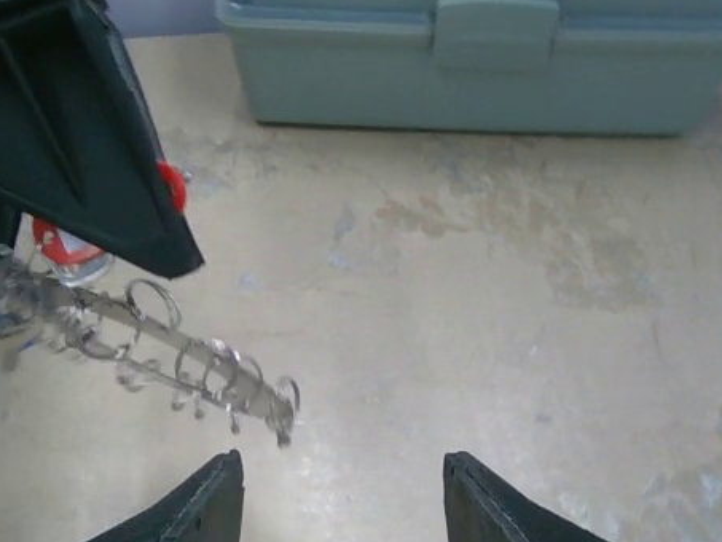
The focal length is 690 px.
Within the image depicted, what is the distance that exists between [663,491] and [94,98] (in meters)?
0.387

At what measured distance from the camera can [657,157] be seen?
2.033 ft

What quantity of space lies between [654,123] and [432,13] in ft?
0.743

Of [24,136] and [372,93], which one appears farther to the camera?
[372,93]

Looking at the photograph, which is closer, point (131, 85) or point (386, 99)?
point (131, 85)

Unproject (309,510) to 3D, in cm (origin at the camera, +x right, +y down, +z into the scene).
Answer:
(-3.1, 14.4, 40.6)

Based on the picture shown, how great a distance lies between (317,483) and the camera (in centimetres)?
41.7

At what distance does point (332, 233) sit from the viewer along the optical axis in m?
0.553

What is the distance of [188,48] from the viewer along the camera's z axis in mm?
713

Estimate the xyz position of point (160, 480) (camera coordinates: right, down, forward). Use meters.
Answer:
(-0.124, 0.129, 0.416)

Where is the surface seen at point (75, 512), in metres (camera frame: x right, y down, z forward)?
(-0.171, 0.145, 0.402)

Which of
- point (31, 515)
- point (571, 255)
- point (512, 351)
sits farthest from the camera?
point (571, 255)

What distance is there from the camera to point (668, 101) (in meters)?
0.595

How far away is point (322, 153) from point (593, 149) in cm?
24.0

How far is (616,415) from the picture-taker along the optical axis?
0.451m

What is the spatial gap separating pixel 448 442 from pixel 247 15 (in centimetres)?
35.1

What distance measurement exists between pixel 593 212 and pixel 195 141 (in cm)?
34.8

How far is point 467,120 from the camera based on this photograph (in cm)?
61.4

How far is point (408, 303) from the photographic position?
0.508 metres

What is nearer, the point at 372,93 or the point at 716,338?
the point at 716,338

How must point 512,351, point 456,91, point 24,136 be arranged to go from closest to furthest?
point 24,136, point 512,351, point 456,91

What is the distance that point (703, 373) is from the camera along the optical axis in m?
0.474

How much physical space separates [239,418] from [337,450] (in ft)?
0.221
